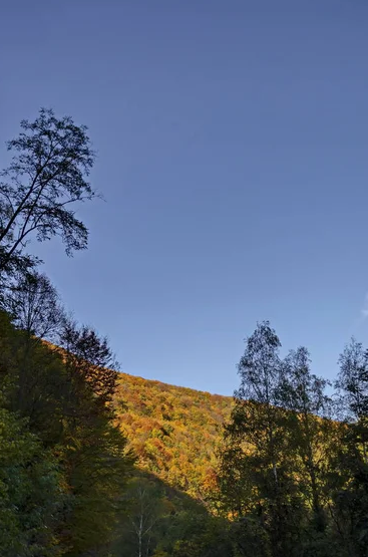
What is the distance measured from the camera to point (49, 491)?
13469 millimetres

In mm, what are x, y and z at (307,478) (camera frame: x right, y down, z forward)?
(7129, 11533, 22972)

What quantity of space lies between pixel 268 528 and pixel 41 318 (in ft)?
50.5

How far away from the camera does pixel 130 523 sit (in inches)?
1592

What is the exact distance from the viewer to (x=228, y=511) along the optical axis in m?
26.1

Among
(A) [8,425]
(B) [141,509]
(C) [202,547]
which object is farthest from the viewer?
(B) [141,509]

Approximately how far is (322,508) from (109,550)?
26.7 metres

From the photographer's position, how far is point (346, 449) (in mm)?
22969

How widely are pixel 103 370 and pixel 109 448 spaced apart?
16.6 feet

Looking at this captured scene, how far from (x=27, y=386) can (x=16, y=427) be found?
23.2 feet

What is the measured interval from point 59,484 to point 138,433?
56170 millimetres

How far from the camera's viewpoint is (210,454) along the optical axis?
71.3m

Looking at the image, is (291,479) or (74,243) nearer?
(74,243)

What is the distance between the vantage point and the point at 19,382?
62.5 ft

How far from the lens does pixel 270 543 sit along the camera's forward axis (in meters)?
19.6

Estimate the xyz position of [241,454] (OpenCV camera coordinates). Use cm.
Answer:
(316, 969, 2195)

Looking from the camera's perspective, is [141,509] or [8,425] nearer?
[8,425]

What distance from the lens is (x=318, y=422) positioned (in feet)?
81.4

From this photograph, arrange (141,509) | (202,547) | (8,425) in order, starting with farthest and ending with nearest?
(141,509) → (202,547) → (8,425)

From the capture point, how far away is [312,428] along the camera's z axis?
79.0 feet

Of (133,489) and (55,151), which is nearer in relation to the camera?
(55,151)

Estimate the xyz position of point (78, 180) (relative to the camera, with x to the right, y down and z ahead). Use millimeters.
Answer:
(-3670, -3426, 13745)

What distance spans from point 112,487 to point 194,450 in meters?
50.1
